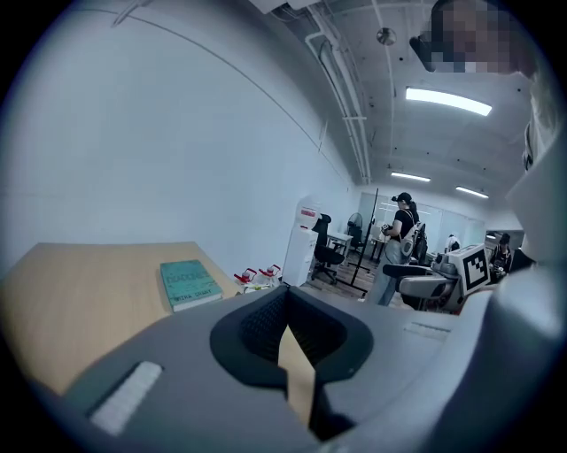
camera to the spot at (213, 268) distance pls
Reply in plain English.
Answer:
Approximately 0.54 m.
What depth would a depth sensor at the camera report for the spot at (212, 294)? Reply in plain English.
Answer:
Maybe 0.35 m.
Check whether the distance from the camera to the spot at (345, 163) exceeds 4 m.
Answer:
no
Straight-line distance, the spot at (345, 163) to the spot at (276, 209)? Reply in plain English.
Answer:
Somewhere around 2.47 m.
From the camera's viewpoint, is the spot at (276, 209) closer in than the spot at (377, 243)?
Answer:
yes
